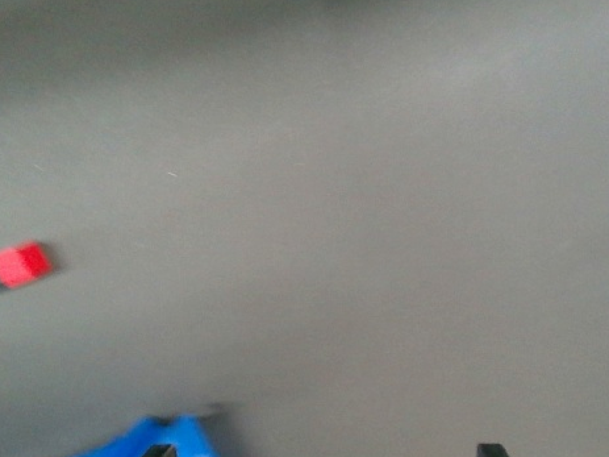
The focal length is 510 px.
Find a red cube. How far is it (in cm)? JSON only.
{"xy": [21, 264], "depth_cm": 55.5}
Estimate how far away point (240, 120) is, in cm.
54.5
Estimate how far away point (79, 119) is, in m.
0.542
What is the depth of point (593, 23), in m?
0.523
